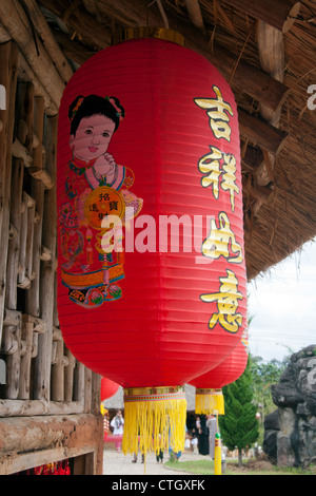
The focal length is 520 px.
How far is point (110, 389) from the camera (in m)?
6.441
